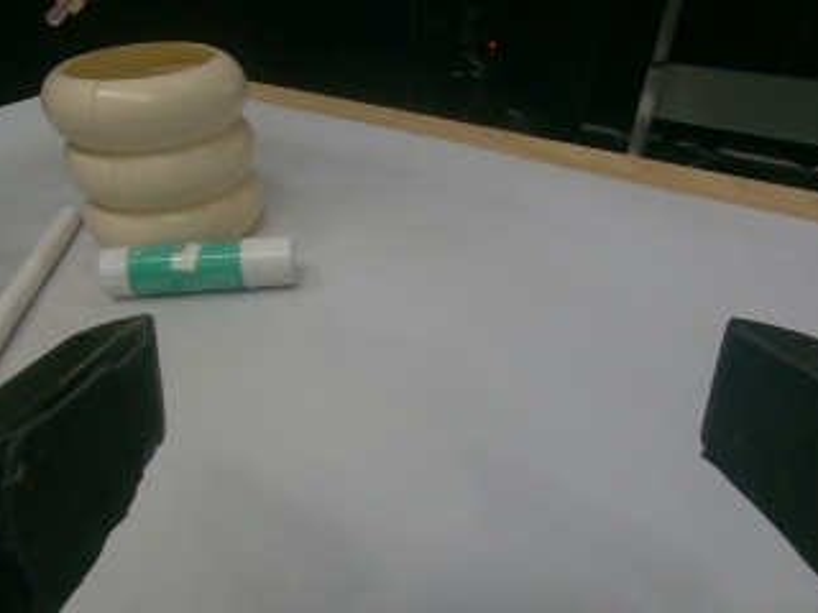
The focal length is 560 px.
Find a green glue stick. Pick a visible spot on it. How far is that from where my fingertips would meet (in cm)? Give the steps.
Where the fingertips would meet: pixel (419, 338), depth ~ 11.2 cm
Green glue stick: pixel (249, 261), depth ~ 27.8 cm
Forward = object depth - fingertip depth = 27.8 - 11.2 = 16.6 cm
Right of the fingertips ~ -7.2 cm
Down from the fingertips ~ -2.8 cm
Distance = sqrt(forward**2 + right**2 + down**2) = sqrt(16.6**2 + (-7.2)**2 + (-2.8)**2) = 18.3 cm
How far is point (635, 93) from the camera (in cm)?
164.4
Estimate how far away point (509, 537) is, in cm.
18.0
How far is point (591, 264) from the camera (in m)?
0.303
